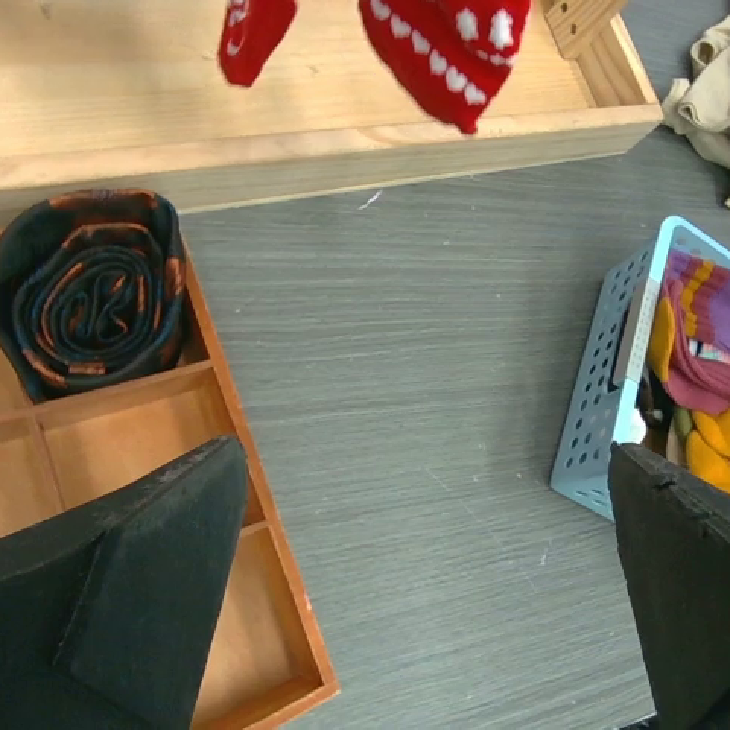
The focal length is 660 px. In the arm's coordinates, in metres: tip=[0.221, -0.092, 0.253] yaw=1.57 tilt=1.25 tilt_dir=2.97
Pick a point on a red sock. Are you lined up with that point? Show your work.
Red sock: at (241, 44)
Where the gripper would land, going straight down: (230, 536)
Error right in the picture: about -0.040 m
Error up in the picture: about 0.199 m
Picture right, in the arm's axes = (cos(yaw), sin(yaw)) = (cos(1.57), sin(1.57)) = (0.001, 1.000)
Picture up, in the arm's axes = (-sin(yaw), cos(yaw)) = (-1.000, 0.001)
Move = error right * picture right + error up * picture up = -0.040 * (0.001, 1.000) + 0.199 * (-1.000, 0.001) = (-0.199, -0.040) m
Target = tip + move = (0.221, -0.092) + (-0.199, -0.040) = (0.022, -0.132) m
Distance to move = sqrt((-0.199)^2 + (-0.040)^2) = 0.203 m
Lined up (within 0.02 m)? 0.203 >= 0.02, so no
